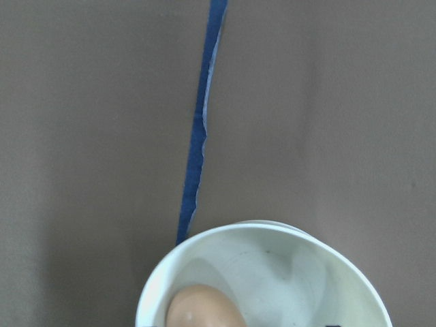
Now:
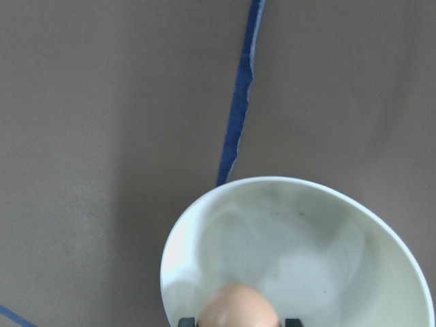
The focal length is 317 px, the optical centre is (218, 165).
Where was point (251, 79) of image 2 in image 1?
[205, 136]
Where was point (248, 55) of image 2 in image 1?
[201, 115]
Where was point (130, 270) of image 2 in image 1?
out of view
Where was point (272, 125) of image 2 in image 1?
[227, 177]
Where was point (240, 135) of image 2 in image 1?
[198, 187]
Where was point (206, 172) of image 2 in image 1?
[166, 224]
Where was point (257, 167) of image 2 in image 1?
[215, 216]
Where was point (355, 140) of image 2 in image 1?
[301, 188]
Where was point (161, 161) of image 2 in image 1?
[119, 216]
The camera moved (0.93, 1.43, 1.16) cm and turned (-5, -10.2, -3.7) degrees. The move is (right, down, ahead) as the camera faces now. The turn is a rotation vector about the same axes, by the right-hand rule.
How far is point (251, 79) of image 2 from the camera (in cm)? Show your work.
Match in image 1: (205, 136)
Lens distortion: small
With the camera's turn undone = (205, 136) rotated by (5, 10.2, 3.7) degrees = (265, 108)
Disparity in y = 108 - 79 = 29 px
Pixels from centre = 108 - 165 = -57 px
Depth = (focal length * move down - pixels from centre * move ahead) / disparity = (317 * 1.43 - (-57) * 1.16) / 29 = (453.31 - (-66.12)) / 29 = 519.43 / 29 = 17.9 cm
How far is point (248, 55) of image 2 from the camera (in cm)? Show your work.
Match in image 1: (201, 115)
Lens distortion: small
With the camera's turn undone = (201, 115) rotated by (5, 10.2, 3.7) degrees = (262, 86)
Disparity in y = 86 - 55 = 31 px
Pixels from centre = 86 - 165 = -79 px
Depth = (focal length * move down - pixels from centre * move ahead) / disparity = (317 * 1.43 - (-79) * 1.16) / 31 = (453.31 - (-91.64)) / 31 = 544.95 / 31 = 17.6 cm
